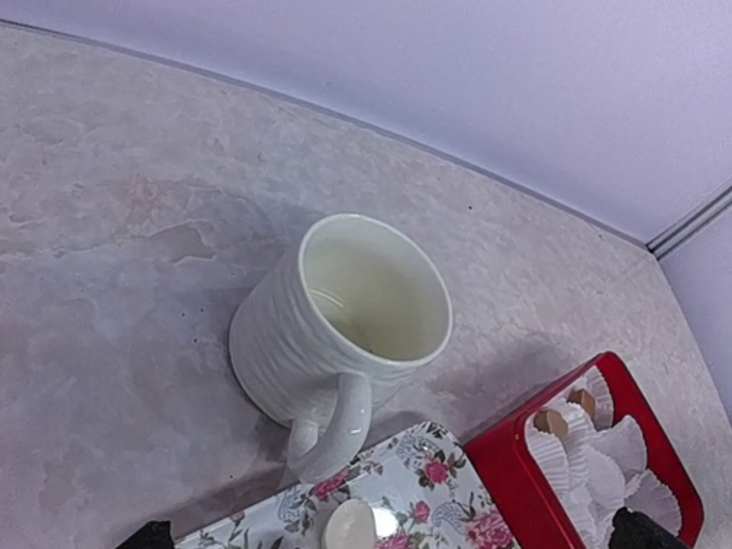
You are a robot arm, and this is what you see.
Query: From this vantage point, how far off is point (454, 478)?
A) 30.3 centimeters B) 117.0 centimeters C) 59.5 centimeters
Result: A) 30.3 centimeters
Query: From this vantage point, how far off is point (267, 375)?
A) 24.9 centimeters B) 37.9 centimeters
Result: A) 24.9 centimeters
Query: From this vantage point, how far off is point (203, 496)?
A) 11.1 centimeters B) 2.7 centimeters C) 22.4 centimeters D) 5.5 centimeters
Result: C) 22.4 centimeters
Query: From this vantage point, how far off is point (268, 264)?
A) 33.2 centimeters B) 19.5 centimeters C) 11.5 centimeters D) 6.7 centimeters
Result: A) 33.2 centimeters
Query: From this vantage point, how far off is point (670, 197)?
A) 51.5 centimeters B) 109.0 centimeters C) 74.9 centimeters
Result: C) 74.9 centimeters
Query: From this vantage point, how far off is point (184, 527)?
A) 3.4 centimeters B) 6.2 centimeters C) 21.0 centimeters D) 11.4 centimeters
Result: C) 21.0 centimeters
